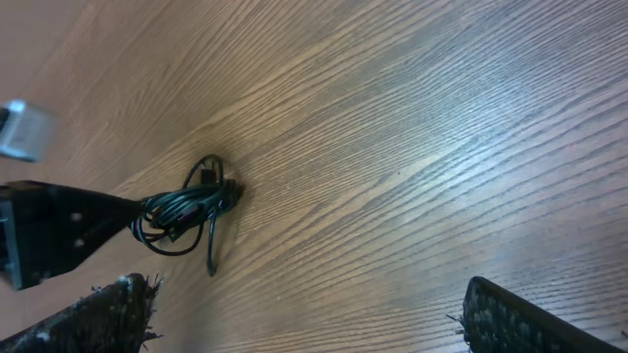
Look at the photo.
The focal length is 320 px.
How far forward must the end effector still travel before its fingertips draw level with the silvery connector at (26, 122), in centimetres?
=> Around 14.9 cm to go.
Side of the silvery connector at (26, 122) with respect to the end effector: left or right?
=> Left.
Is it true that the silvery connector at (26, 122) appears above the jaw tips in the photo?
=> Yes.
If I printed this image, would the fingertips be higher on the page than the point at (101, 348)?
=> Yes.
